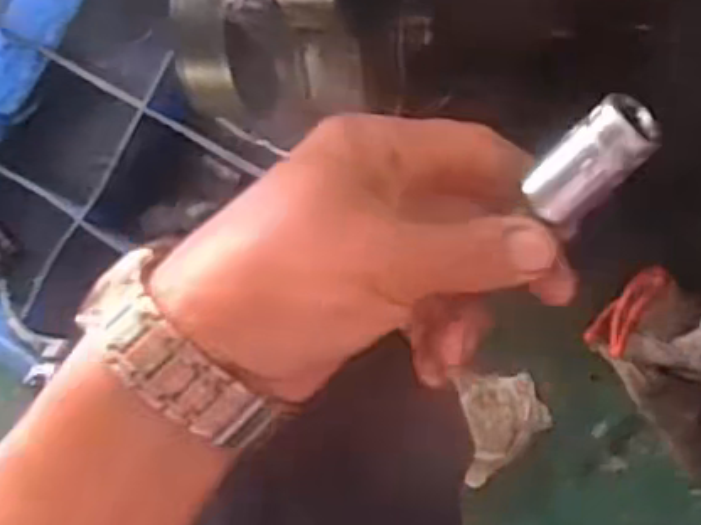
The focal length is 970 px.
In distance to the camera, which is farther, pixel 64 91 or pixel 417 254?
pixel 64 91

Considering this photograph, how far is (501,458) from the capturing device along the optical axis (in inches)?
29.51

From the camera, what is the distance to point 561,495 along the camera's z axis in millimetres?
751

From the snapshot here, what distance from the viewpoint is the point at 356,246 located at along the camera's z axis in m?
0.272

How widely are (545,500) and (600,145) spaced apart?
53.4 cm

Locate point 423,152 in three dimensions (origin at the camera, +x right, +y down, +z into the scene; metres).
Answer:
(0.023, -0.034, 0.296)

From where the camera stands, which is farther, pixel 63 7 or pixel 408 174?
pixel 63 7

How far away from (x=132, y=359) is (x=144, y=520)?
54 mm

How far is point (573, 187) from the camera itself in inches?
11.08

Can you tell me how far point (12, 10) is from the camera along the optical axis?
852 mm

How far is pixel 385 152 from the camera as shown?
0.291 meters

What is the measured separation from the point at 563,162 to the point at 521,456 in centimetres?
51.5

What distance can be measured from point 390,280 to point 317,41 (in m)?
0.183

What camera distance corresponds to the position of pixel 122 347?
268mm

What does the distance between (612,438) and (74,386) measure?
561 millimetres

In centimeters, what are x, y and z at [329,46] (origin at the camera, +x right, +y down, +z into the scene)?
(-0.8, -9.4, 42.6)

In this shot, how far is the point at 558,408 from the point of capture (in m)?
0.757

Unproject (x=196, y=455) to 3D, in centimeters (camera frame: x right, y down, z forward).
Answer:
(-4.3, 5.6, 29.7)

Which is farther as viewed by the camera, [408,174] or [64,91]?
[64,91]

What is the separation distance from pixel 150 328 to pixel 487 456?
520mm

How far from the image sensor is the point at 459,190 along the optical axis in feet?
0.999
